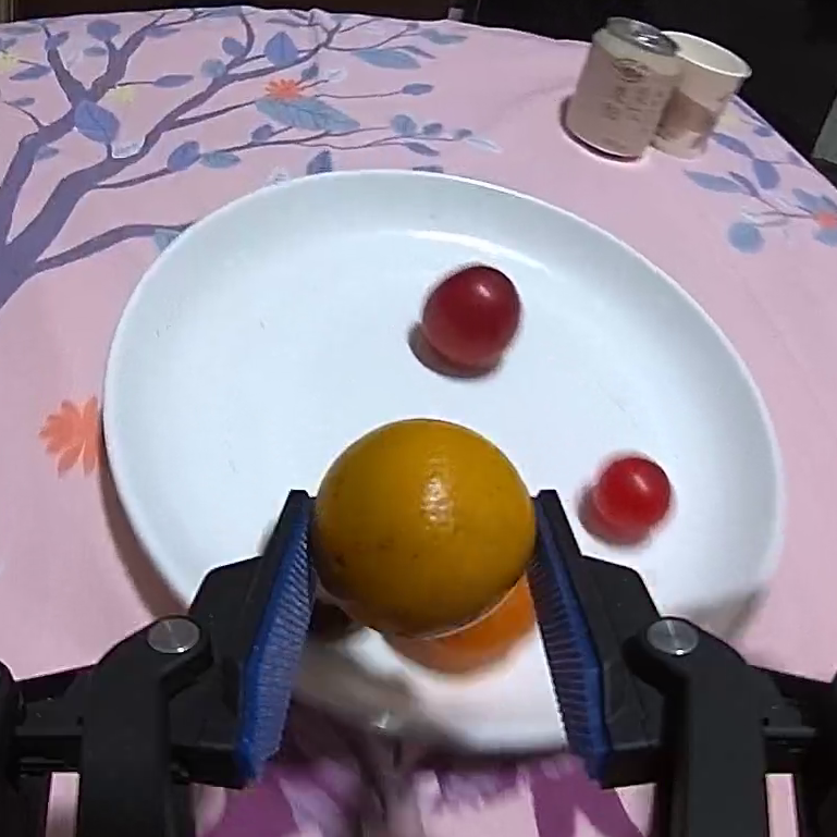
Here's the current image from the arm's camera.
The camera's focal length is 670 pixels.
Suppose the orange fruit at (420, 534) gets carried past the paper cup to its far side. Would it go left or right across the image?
right

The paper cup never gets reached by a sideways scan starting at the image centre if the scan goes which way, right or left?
left

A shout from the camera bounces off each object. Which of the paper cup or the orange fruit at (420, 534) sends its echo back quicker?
the orange fruit

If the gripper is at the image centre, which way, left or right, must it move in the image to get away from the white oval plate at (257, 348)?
right

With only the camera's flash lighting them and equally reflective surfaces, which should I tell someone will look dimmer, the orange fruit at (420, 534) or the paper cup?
the paper cup

